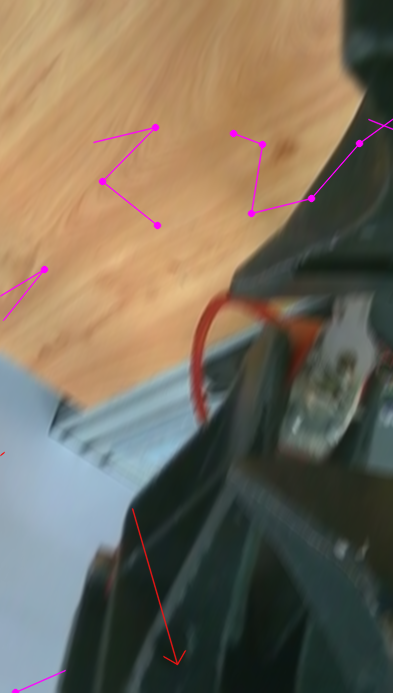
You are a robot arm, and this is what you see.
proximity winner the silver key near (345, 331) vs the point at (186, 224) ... The silver key near (345, 331)
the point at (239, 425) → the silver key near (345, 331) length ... 3.6 centimeters
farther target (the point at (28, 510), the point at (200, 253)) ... The point at (28, 510)
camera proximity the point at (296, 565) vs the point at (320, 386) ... The point at (296, 565)
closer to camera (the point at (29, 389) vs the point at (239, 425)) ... The point at (239, 425)
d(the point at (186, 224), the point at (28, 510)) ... 35.1 centimeters
